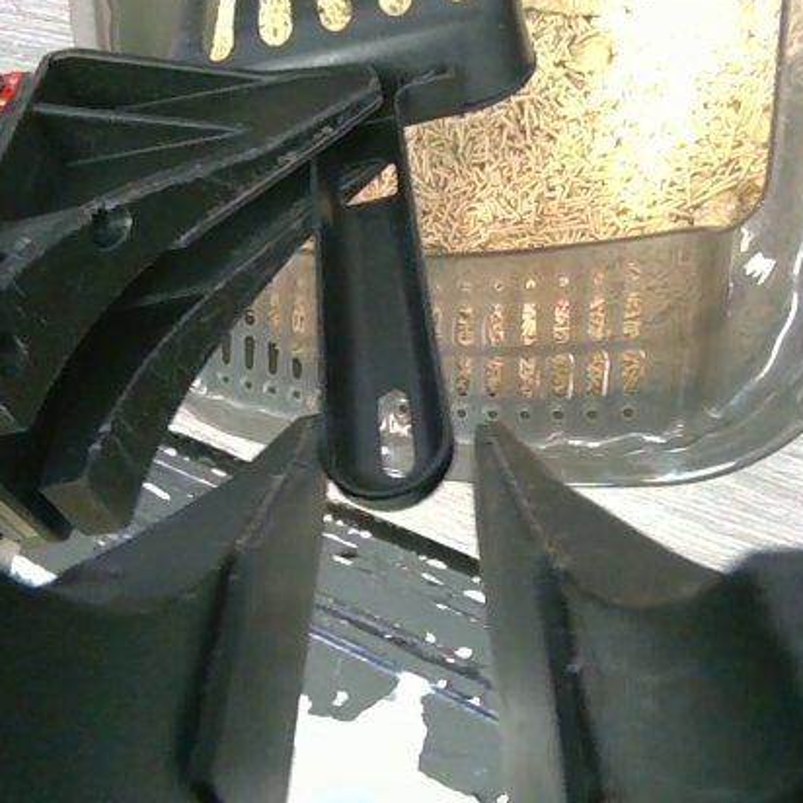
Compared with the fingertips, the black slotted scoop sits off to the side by 13 millimeters right.
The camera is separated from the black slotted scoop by 192 millimeters.
